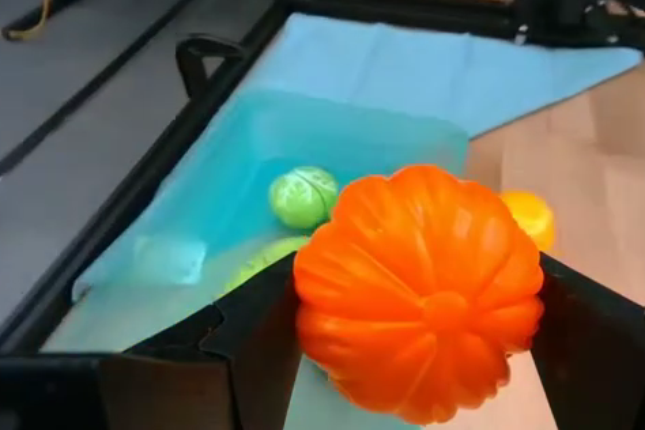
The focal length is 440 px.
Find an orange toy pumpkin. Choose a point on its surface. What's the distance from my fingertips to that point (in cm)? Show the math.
Where the fingertips would meet: pixel (416, 272), depth ≈ 11.0 cm
Orange toy pumpkin: pixel (418, 272), depth ≈ 8.1 cm
Forward = object depth - fingertip depth = 8.1 - 11.0 = -2.9 cm
Right of the fingertips ≈ -0.2 cm
Down from the fingertips ≈ -0.5 cm
Straight-line distance = √(forward² + right² + down²) = √((-2.9)² + (-0.2)² + (-0.5)²) = 2.9 cm
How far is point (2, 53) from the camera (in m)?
2.055
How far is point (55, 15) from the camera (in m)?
2.311
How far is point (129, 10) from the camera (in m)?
2.383
